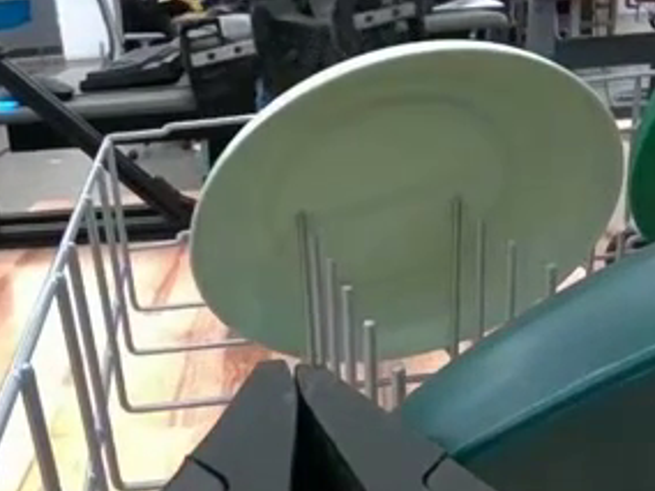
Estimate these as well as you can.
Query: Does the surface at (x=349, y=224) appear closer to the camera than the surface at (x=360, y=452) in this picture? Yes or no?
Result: No
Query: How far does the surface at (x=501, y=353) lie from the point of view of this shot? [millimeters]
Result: 131
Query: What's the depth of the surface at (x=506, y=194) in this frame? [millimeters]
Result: 392
